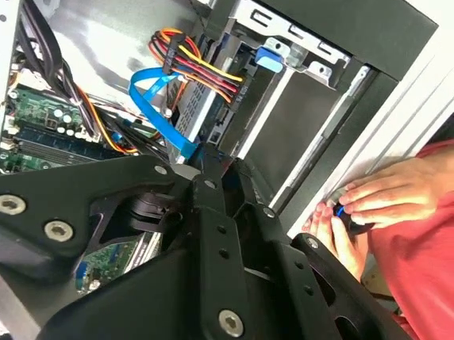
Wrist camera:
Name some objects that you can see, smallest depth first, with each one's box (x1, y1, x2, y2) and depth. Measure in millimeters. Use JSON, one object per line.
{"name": "green circuit board", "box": [13, 88, 83, 131], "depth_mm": 321}
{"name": "green circuit board", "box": [75, 241, 137, 293], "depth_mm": 461}

